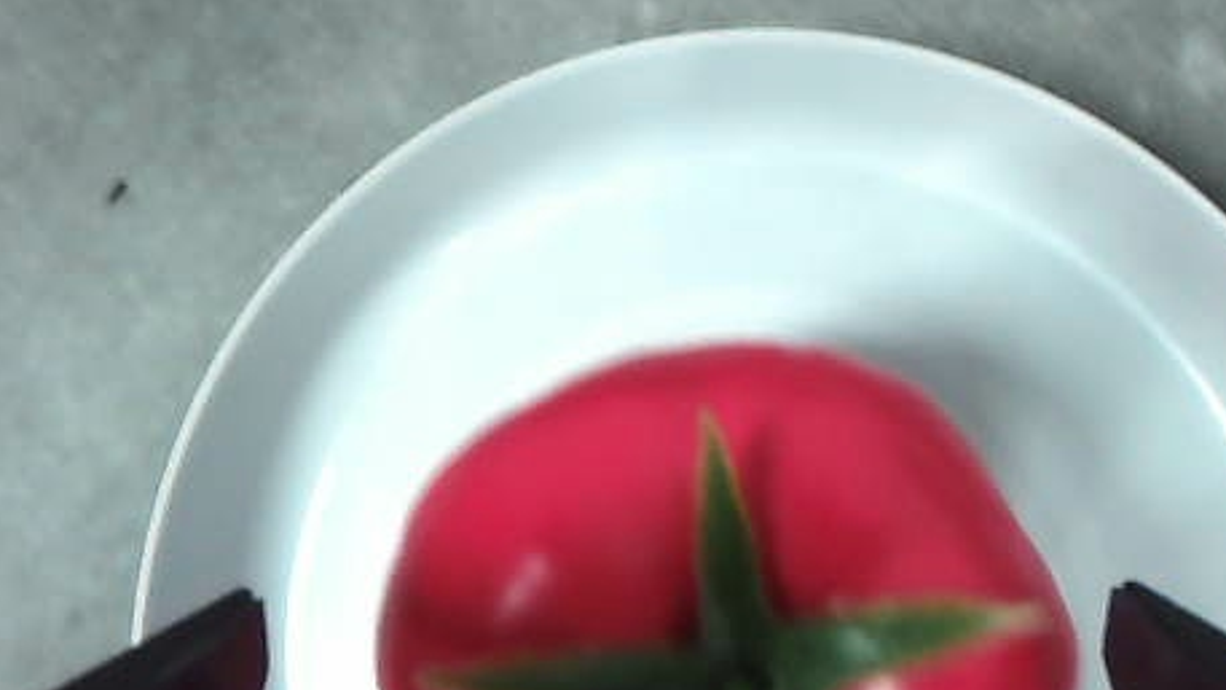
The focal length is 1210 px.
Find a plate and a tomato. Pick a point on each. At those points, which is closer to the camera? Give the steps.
Plate: pixel (883, 202), depth ≈ 19.0 cm
Tomato: pixel (728, 648), depth ≈ 12.4 cm
Depths: 12.4 < 19.0
Closer: tomato
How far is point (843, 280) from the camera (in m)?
0.190
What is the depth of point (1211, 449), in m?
0.174
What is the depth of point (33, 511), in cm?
22.0
